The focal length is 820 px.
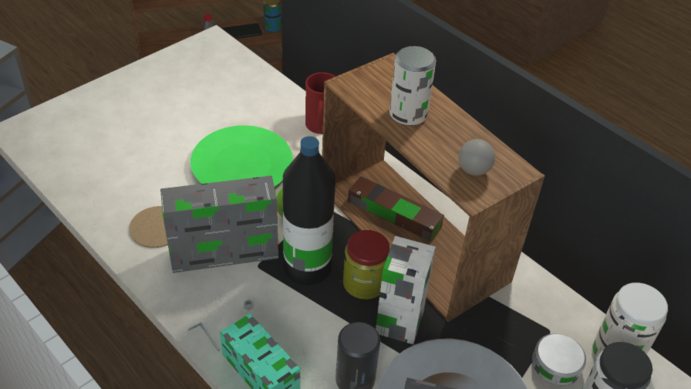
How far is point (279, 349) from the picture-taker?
1.31 meters

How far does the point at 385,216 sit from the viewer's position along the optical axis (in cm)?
159.4

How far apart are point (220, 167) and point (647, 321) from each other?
0.87m

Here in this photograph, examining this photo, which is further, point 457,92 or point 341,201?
point 457,92

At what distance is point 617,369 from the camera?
1234 mm

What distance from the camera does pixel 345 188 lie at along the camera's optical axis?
5.432ft

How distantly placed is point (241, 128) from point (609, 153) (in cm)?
75.8

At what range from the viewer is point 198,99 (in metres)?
1.84

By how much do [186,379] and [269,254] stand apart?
96.8 centimetres

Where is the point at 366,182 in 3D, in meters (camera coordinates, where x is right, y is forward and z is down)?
(0.042, 1.620, -0.024)

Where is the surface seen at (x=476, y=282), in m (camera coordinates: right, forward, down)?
(0.228, 1.415, 0.151)

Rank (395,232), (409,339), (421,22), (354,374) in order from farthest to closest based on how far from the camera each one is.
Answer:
1. (421,22)
2. (395,232)
3. (409,339)
4. (354,374)

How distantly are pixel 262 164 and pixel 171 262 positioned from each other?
323mm

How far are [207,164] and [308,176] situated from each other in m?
0.44

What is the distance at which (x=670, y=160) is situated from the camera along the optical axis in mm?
1498

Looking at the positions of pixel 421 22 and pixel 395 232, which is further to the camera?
pixel 421 22

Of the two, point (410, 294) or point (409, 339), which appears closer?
point (410, 294)

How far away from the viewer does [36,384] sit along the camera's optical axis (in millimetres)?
1393

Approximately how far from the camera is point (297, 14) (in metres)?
2.15

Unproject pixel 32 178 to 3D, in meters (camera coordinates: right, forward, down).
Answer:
(-0.630, 1.646, -0.032)

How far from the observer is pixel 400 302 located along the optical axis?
4.396 feet

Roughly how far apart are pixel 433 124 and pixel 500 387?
1.479 ft

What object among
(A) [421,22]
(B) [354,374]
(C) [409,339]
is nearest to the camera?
(B) [354,374]
